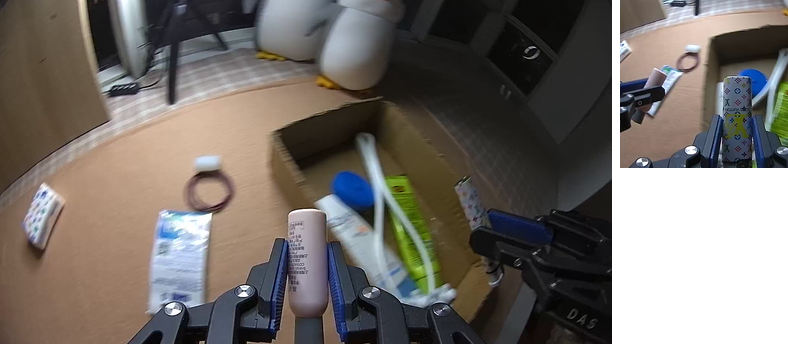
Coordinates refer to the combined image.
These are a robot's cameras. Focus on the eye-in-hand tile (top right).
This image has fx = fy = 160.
the white patterned lighter near (737, 106) distance to camera ... 4.6in
measured depth of pixel (701, 22) ... 16.3in
Distance (the white patterned lighter near (737, 106), pixel (652, 40)) ... 15.9in
3D dist pixel (765, 77) to pixel (721, 43) ... 3.9in
distance between pixel (639, 22) and pixel (769, 26) ... 18.1in
